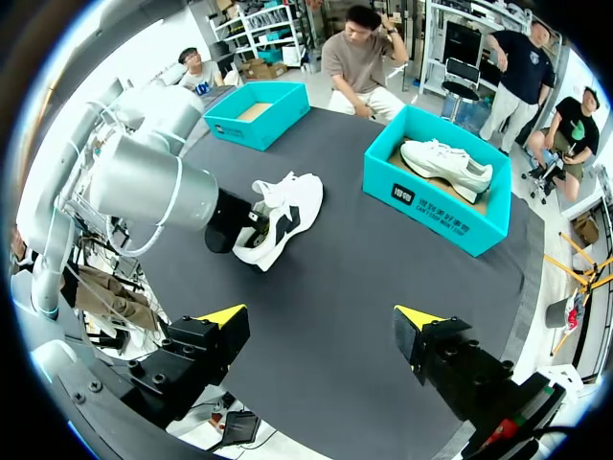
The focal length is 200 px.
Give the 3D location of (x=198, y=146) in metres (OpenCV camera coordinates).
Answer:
(-0.611, -0.447, 0.794)

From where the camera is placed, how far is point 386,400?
12.75 inches

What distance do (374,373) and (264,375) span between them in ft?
0.84

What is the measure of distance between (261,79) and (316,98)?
168.7cm

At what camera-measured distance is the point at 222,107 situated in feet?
2.37

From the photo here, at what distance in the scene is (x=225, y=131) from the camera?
2.255ft

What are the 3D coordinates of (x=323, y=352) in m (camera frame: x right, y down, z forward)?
(0.004, 0.258, 0.394)

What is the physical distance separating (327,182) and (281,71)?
355.9 cm

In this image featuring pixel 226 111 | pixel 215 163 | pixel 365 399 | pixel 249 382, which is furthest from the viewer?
pixel 226 111

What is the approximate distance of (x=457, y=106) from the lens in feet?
4.22

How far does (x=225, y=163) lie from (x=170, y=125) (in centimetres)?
51.8

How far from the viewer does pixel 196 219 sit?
246 mm

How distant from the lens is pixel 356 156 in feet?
1.95

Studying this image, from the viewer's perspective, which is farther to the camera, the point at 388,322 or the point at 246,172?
the point at 246,172

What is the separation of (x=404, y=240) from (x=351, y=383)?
0.36 m

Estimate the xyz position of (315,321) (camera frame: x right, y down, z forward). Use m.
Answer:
(-0.013, 0.192, 0.424)

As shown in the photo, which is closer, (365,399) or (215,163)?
(365,399)

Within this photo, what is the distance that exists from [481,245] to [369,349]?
0.36 m

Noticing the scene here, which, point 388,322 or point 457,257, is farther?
point 457,257

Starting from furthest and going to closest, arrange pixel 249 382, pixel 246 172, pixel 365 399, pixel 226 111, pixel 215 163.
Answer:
1. pixel 226 111
2. pixel 215 163
3. pixel 246 172
4. pixel 249 382
5. pixel 365 399

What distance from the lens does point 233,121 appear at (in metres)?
0.58

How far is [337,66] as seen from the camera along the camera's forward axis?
0.95 metres

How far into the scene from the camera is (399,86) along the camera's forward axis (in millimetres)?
2070
